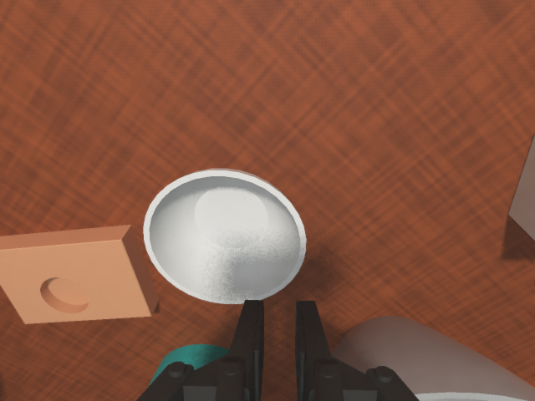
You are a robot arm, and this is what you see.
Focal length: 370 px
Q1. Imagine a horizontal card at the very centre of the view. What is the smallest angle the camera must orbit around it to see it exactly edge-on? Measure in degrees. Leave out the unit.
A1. 61

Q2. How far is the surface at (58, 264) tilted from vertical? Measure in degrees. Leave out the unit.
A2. 90

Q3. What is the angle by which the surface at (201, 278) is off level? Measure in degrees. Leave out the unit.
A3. 65

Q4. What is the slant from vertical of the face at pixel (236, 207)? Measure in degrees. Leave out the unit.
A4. 90

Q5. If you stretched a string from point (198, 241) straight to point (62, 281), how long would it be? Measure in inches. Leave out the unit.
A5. 3.7

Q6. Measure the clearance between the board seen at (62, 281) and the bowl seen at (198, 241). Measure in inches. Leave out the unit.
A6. 0.9

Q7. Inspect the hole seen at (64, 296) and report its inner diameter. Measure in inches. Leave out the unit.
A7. 1.2

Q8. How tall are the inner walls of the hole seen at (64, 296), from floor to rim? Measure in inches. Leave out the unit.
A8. 0.3

